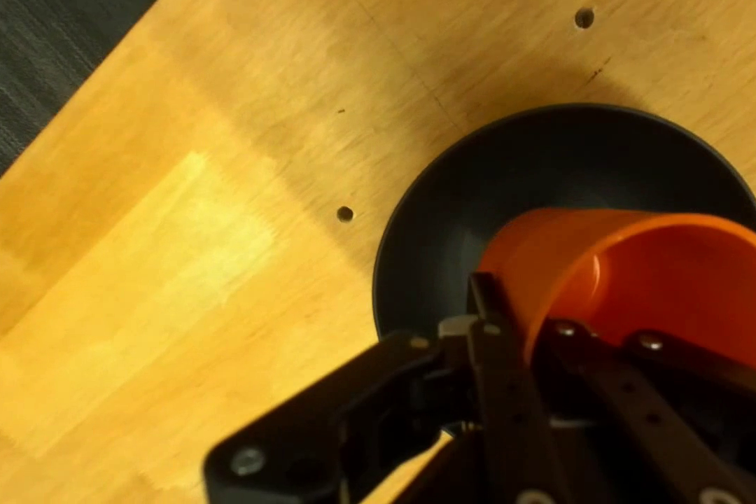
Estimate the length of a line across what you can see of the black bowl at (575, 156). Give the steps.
Real span ≈ 14.2 cm
Edge pixels: (378, 251), (720, 155)
Apparent span = √((720 − 378)² + (251 − 155)²) = 355 px
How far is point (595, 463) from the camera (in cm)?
8.7
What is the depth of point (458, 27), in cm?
25.8
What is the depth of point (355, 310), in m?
0.309
